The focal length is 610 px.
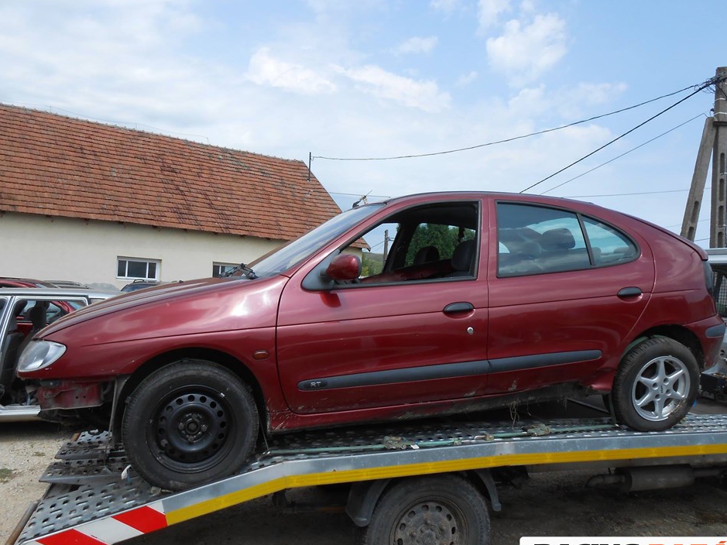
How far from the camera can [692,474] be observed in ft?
13.8

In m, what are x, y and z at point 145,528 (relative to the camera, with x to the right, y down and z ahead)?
(-1.11, 1.30, 3.08)

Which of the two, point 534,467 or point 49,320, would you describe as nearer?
point 534,467

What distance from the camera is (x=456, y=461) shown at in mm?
3436

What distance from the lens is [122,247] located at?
49.5ft

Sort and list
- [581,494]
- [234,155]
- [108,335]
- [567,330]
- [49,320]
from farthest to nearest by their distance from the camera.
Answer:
[234,155] > [49,320] > [581,494] > [567,330] > [108,335]

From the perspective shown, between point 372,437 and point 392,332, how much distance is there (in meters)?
0.72

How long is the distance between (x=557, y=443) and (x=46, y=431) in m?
5.83

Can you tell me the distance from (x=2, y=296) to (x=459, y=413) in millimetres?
5053

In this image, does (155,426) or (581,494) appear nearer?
(155,426)

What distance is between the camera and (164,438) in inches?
122

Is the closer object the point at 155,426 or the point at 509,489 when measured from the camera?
the point at 155,426

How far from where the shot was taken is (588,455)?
144 inches

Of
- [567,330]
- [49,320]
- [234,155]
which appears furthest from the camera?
[234,155]

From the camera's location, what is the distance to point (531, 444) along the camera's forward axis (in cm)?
355

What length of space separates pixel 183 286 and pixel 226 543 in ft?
6.03

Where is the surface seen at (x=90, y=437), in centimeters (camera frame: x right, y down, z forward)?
(-196, 119, 436)

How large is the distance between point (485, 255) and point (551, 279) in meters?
0.45

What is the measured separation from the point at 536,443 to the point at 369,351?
116 centimetres

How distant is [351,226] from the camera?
12.1 feet

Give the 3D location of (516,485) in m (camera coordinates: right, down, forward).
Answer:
(0.98, 1.36, 3.86)

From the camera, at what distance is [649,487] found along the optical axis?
4086mm

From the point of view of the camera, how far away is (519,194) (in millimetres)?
3999
